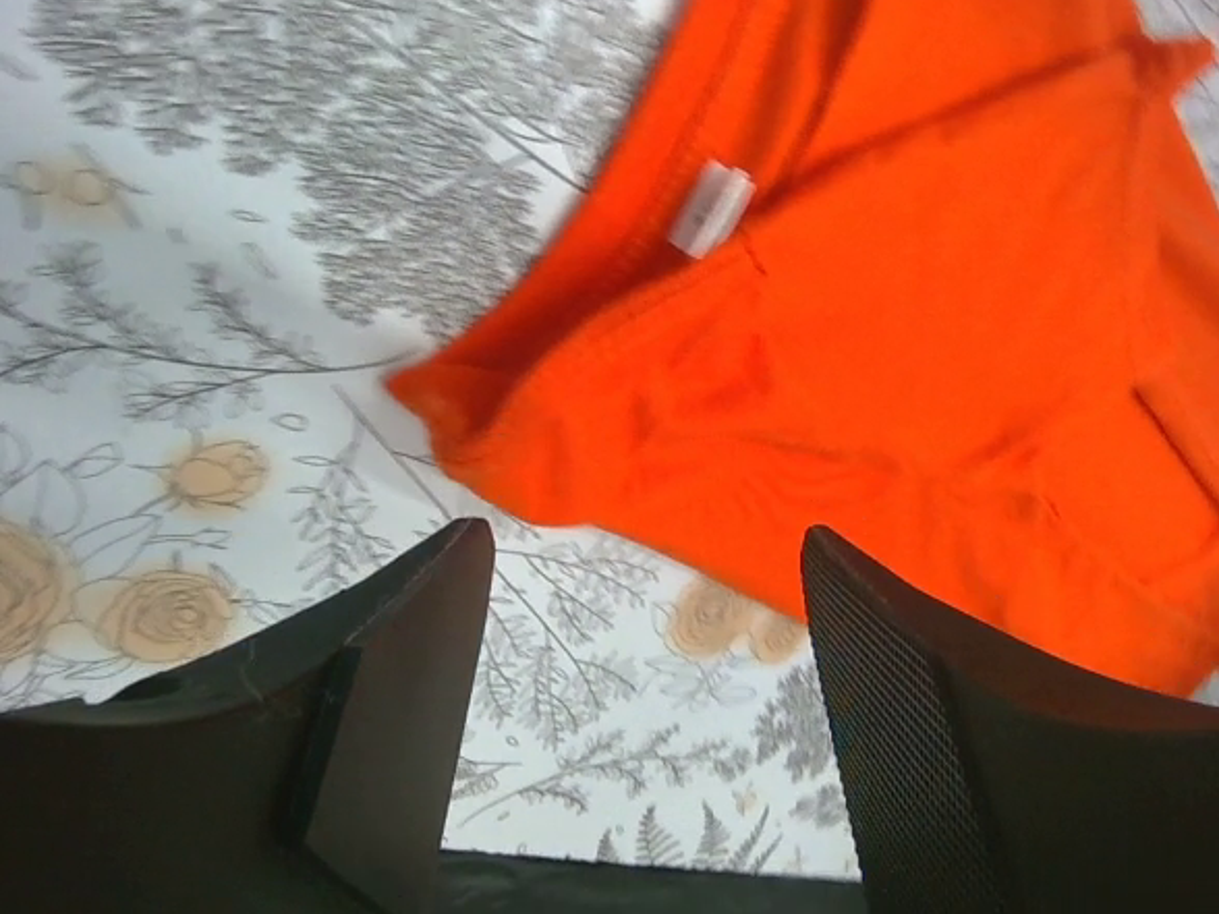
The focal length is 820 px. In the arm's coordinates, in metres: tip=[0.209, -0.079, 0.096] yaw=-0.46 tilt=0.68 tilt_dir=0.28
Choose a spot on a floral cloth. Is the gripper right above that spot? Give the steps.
Floral cloth: pixel (293, 152)
Spot straight below the gripper: (519, 427)
Offset right in the image ≈ -0.036 m
Offset up in the image ≈ 0.062 m
Image right, in the arm's axes = (cos(yaw), sin(yaw)) = (cos(-0.46), sin(-0.46)) = (0.896, -0.444)
Image up, in the arm's axes = (-sin(yaw), cos(yaw)) = (0.444, 0.896)
Move = offset right · image right + offset up · image up = -0.036 · (0.896, -0.444) + 0.062 · (0.444, 0.896) = (-0.005, 0.072) m
Goal = tip + move = (0.209, -0.079) + (-0.005, 0.072) = (0.204, -0.007) m
Distance to move = √((-0.005)² + 0.072²) = 0.072 m
Lined up (within 0.02 m)? 0.072 ≥ 0.02, so no
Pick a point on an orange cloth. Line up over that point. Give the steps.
Orange cloth: pixel (983, 345)
Spot straight below the gripper: (519, 427)
Offset right in the image ≈ 0.192 m
Offset up in the image ≈ -0.015 m (measured parallel to the ground, though from here the point appears above the landing spot)
Image right, in the arm's axes = (cos(yaw), sin(yaw)) = (cos(-0.46), sin(-0.46)) = (0.896, -0.444)
Image up, in the arm's axes = (-sin(yaw), cos(yaw)) = (0.444, 0.896)
Move = offset right · image right + offset up · image up = 0.192 · (0.896, -0.444) + (-0.015) · (0.444, 0.896) = (0.165, -0.099) m
Goal = tip + move = (0.209, -0.079) + (0.165, -0.099) = (0.374, -0.178) m
Distance to move = √(0.165² + (-0.099)²) = 0.192 m
Lined up before the move (within 0.02 m)? 0.192 ≥ 0.02, so no
